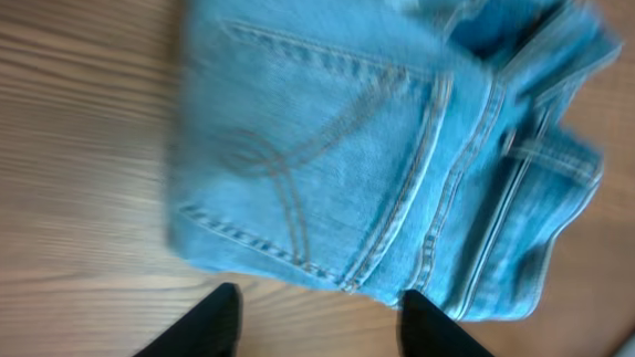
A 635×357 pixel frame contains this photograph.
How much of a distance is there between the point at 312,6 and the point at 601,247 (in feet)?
1.464

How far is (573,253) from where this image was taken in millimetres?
409

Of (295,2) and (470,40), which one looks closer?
(295,2)

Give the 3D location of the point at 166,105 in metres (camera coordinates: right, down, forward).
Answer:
(-0.093, -0.045, 0.220)

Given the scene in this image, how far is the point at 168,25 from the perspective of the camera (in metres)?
0.200

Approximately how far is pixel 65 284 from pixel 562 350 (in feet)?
2.048

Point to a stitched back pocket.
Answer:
(311, 164)

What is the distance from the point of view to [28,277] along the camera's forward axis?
9.84 inches

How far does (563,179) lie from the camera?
8.05 inches

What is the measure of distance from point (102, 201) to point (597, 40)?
0.331 m

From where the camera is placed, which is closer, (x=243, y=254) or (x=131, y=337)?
(x=243, y=254)

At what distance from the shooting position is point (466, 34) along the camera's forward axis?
0.771 feet

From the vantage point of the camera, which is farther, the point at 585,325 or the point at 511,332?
the point at 585,325

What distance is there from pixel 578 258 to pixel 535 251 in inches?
10.59

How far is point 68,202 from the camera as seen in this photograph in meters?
0.233

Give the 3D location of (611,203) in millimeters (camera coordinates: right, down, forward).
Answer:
(320, 28, 384)

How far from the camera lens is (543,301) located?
0.441 metres

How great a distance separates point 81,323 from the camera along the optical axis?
0.915ft
